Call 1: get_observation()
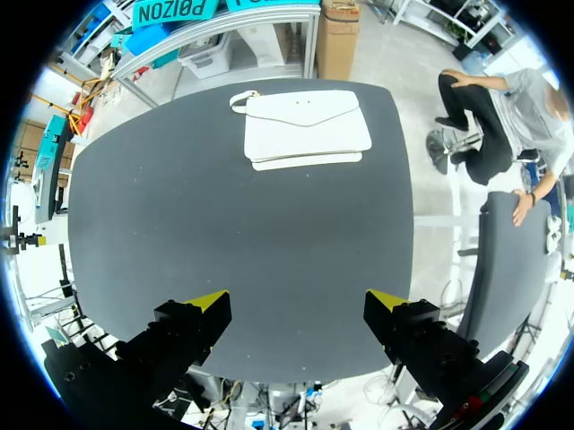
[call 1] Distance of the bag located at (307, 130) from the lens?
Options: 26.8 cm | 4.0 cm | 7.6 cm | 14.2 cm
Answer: 26.8 cm
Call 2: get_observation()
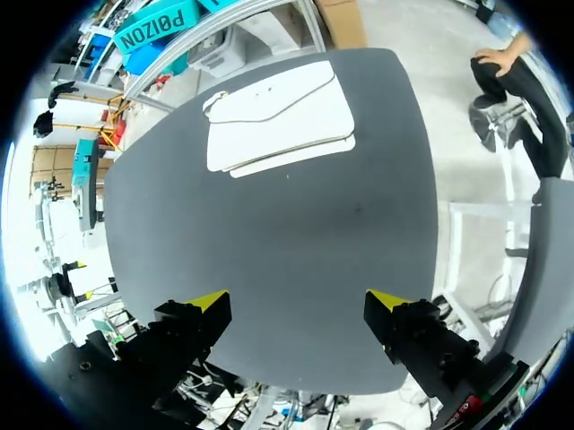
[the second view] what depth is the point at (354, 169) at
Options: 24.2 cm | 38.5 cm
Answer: 24.2 cm
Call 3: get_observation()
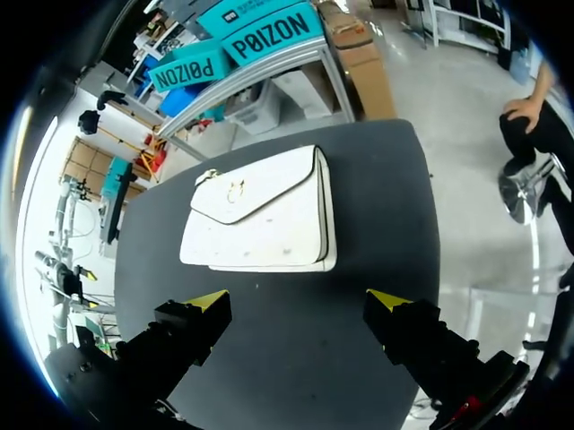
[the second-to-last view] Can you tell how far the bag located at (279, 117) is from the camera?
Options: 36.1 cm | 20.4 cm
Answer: 20.4 cm
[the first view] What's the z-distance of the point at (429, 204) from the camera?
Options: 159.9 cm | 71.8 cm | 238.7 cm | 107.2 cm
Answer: 107.2 cm
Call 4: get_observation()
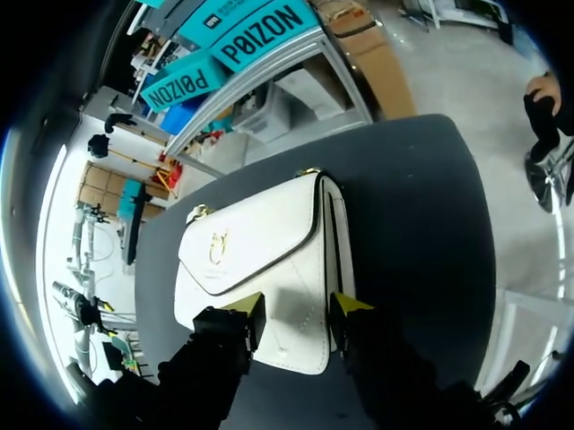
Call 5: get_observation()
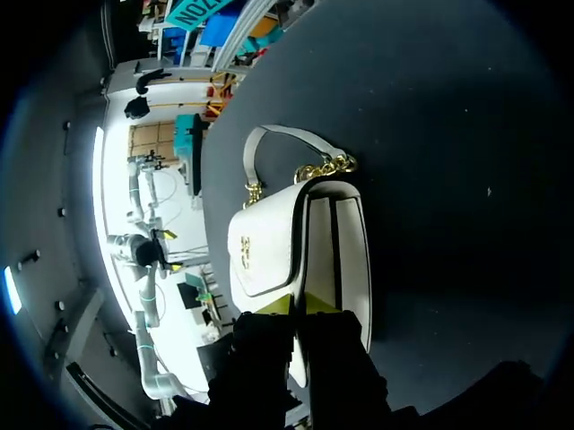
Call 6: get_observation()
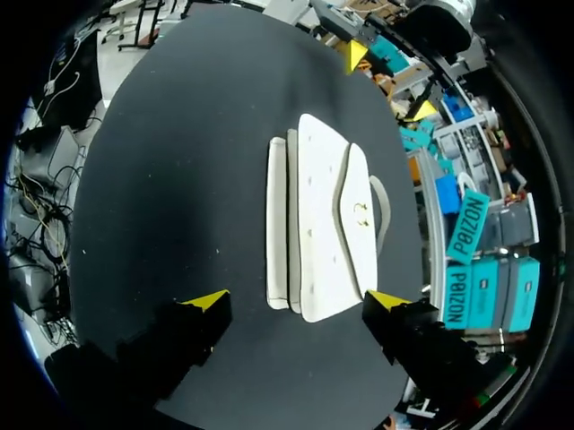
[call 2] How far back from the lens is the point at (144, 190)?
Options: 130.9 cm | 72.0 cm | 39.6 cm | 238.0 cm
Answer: 39.6 cm
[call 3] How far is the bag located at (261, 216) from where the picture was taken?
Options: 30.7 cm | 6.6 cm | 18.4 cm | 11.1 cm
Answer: 18.4 cm
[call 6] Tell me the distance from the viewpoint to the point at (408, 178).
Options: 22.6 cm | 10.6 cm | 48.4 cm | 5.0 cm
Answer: 48.4 cm
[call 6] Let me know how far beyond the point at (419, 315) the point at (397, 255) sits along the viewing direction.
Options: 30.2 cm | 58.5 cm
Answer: 30.2 cm
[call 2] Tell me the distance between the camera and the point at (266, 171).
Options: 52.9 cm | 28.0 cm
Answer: 28.0 cm
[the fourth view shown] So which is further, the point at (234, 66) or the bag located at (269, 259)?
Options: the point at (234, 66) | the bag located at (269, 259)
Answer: the point at (234, 66)
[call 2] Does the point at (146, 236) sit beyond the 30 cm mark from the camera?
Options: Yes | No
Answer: Yes
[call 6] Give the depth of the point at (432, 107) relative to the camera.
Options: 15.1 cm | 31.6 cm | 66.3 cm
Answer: 15.1 cm
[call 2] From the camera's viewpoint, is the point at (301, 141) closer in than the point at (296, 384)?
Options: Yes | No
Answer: Yes
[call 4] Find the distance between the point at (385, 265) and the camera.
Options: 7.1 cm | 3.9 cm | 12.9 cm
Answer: 12.9 cm
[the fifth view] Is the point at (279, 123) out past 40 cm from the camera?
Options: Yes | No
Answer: No
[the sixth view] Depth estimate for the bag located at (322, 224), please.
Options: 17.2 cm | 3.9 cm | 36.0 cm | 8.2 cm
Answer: 17.2 cm
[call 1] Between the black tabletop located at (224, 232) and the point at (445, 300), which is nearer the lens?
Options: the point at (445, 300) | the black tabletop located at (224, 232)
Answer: the black tabletop located at (224, 232)
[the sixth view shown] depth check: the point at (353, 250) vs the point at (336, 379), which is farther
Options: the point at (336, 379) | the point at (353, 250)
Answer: the point at (336, 379)
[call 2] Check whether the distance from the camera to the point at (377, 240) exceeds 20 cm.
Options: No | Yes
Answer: Yes
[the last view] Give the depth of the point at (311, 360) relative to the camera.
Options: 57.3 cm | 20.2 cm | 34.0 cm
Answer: 20.2 cm
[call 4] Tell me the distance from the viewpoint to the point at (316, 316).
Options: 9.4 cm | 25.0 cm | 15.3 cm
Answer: 9.4 cm
